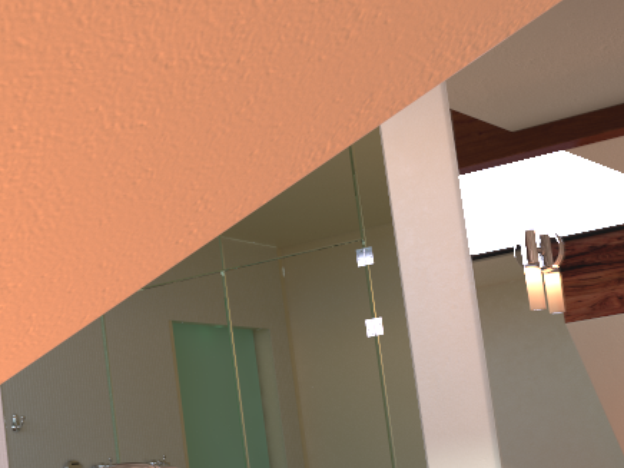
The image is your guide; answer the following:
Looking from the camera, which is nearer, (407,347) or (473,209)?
(473,209)

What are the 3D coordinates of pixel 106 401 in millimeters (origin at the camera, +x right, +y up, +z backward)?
(-897, -733, -5569)

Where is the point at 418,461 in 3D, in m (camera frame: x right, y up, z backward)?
(0.40, -0.85, -4.68)

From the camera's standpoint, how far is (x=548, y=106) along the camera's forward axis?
135 inches

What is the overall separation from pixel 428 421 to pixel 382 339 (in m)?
1.33

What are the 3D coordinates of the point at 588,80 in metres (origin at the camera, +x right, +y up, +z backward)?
(0.73, 0.40, -3.37)

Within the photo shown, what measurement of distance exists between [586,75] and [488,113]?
11.4 inches

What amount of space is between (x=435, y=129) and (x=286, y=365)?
5.63 feet

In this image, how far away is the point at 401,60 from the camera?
0.87 metres

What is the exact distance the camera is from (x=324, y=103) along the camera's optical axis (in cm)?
86

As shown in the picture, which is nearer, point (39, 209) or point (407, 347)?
point (39, 209)

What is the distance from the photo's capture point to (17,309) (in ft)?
2.82

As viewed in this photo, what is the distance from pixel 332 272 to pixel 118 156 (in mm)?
4217

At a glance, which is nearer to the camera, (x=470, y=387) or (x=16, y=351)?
(x=16, y=351)

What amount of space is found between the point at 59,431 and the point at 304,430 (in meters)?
1.32

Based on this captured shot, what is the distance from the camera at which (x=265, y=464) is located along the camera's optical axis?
506 cm

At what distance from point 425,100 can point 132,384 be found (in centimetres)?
238

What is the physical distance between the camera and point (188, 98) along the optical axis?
778mm

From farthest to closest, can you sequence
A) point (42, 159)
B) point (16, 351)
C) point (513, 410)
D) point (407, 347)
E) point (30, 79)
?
point (407, 347) → point (513, 410) → point (16, 351) → point (42, 159) → point (30, 79)

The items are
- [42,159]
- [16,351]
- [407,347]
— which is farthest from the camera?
[407,347]

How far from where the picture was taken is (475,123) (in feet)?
11.6

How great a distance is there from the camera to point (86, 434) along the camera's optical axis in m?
5.61

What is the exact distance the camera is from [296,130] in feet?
2.85
